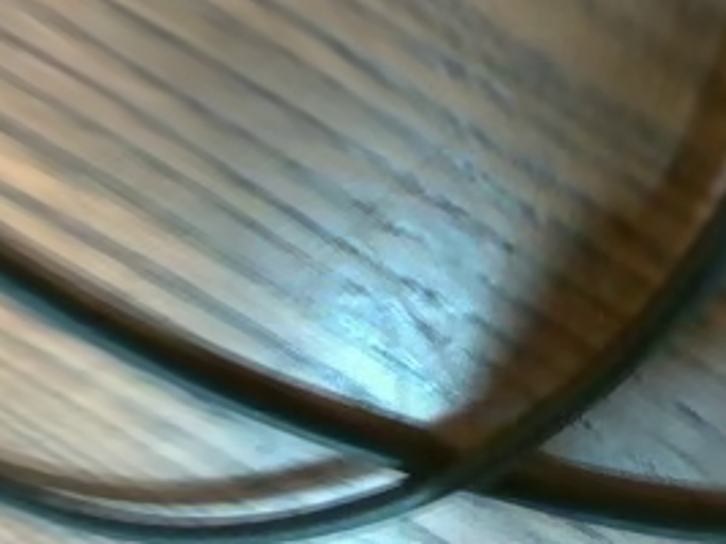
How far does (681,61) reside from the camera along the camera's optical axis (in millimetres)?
77

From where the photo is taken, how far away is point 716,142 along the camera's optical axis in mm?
79

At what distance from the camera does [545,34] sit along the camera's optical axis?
8.1 centimetres

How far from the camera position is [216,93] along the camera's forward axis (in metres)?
0.095

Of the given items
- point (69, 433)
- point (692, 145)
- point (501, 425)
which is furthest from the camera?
point (69, 433)

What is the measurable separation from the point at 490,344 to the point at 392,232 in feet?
0.054

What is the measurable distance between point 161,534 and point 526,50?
8.7cm

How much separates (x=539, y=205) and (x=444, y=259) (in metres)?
0.012

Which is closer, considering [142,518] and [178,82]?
[178,82]

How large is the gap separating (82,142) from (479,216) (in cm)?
4.6

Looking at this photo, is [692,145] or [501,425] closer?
[692,145]

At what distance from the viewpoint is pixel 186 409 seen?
0.116 m

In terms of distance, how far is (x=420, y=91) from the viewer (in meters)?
0.087

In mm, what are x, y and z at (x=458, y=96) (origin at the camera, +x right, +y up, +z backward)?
(9, 17, -86)

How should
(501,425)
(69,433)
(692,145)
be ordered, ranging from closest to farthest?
(692,145) < (501,425) < (69,433)

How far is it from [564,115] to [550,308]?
0.021 metres

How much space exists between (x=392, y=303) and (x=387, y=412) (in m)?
0.015

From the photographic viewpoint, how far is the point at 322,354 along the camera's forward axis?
105mm

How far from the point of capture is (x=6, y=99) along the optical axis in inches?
4.12

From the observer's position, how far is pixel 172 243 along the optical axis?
106mm

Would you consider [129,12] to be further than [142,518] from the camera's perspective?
No

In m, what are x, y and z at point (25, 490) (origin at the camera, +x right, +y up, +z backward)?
(-0.050, -0.033, -0.135)

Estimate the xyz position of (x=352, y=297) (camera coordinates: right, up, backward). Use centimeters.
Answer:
(-0.1, -0.3, -10.0)
